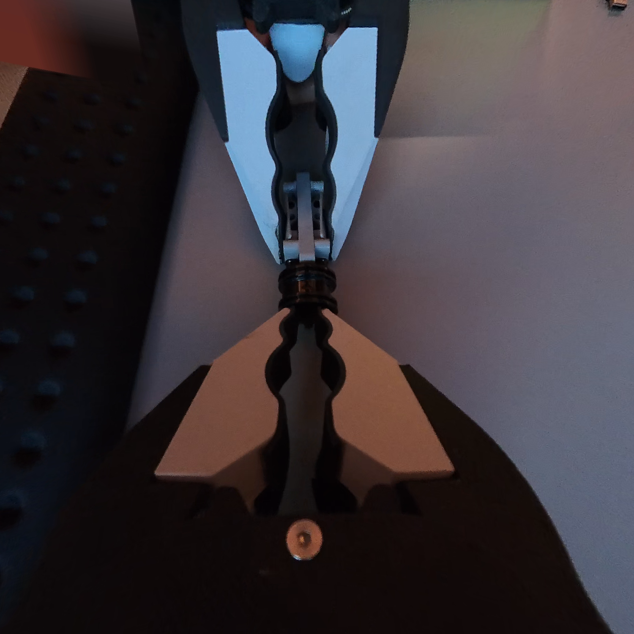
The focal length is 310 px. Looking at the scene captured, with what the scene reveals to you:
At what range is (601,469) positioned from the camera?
155mm

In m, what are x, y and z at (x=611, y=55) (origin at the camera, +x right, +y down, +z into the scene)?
(0.242, -0.214, 0.266)

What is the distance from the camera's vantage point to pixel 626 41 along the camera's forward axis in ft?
0.90

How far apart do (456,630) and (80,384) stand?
153 millimetres

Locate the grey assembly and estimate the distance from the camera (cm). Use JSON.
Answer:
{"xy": [304, 218], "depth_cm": 16.6}

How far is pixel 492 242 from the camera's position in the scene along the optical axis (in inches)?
7.73

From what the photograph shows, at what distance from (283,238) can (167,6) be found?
0.20 meters

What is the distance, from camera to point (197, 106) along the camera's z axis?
0.711ft

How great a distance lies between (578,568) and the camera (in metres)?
0.14

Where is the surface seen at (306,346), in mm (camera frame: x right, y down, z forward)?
(-6, 16, 165)

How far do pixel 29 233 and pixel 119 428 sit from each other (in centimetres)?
10.8

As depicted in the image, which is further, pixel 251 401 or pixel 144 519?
pixel 251 401

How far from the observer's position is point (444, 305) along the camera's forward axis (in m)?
0.18

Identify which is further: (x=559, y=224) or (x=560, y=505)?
(x=559, y=224)

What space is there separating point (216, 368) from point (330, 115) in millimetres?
128

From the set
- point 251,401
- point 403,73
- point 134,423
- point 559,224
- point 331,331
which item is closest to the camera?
point 251,401

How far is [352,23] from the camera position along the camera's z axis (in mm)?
134

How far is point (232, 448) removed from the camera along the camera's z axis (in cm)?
6.8
